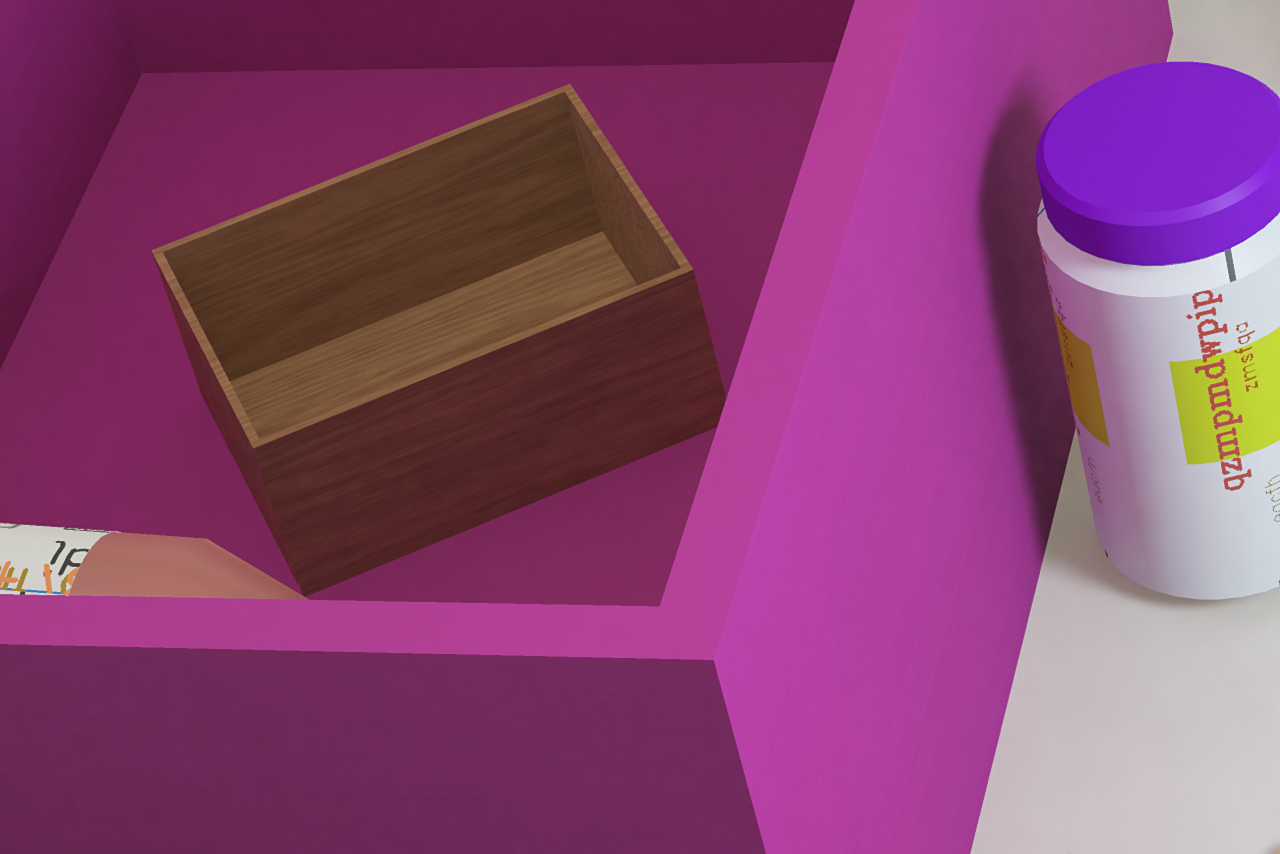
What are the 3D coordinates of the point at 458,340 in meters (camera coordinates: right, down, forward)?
(-0.046, -0.022, 1.251)

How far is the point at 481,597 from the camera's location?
3.878ft

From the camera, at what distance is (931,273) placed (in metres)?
1.055

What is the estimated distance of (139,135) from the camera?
4.427ft

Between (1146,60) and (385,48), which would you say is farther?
(385,48)

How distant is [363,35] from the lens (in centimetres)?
134.2

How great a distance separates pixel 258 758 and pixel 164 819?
0.031 metres

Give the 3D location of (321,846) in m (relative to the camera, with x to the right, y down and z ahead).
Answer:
(-0.062, 0.082, 0.968)

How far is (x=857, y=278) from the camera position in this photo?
0.998 m

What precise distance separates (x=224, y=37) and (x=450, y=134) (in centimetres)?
13.7

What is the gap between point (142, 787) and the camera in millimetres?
968

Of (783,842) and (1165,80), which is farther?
(1165,80)

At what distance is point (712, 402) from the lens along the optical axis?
1206 mm

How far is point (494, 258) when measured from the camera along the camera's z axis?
4.150 ft

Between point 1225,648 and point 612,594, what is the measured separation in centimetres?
14.8

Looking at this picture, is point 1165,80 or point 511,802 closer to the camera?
point 511,802

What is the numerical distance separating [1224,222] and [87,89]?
39.2cm
